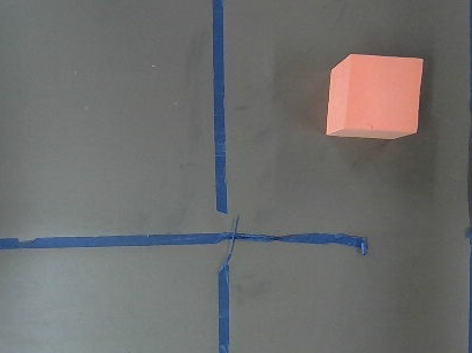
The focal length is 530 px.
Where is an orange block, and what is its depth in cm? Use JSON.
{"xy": [374, 89], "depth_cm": 42.9}
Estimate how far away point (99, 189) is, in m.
0.494
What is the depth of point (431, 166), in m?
0.496
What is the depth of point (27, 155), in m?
0.491
